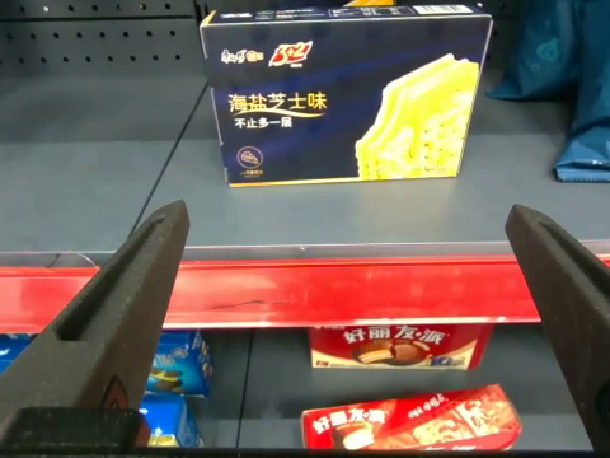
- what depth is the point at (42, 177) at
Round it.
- The depth is 31 centimetres.
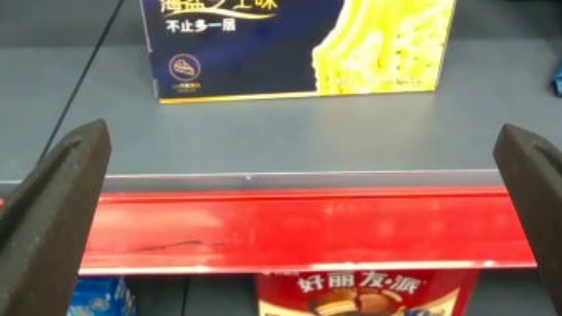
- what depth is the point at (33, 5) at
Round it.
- The depth is 39 centimetres.
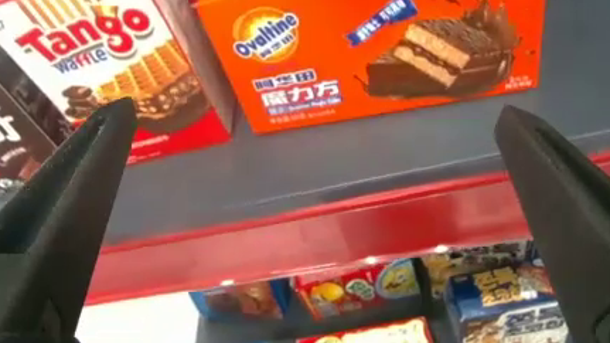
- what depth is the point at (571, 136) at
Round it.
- The depth is 25 centimetres.
